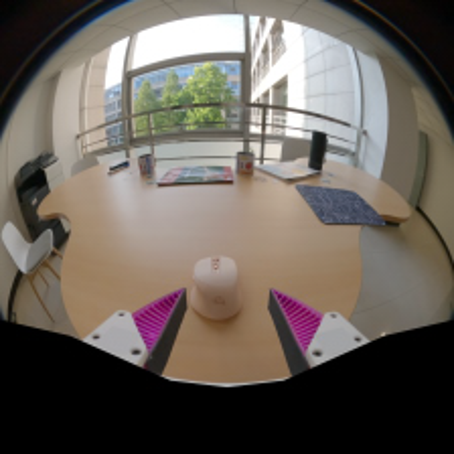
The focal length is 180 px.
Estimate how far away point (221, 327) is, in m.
0.208
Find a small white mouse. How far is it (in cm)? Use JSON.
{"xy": [213, 294], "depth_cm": 21.1}
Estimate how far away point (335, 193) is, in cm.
56.3
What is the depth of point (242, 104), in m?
1.582
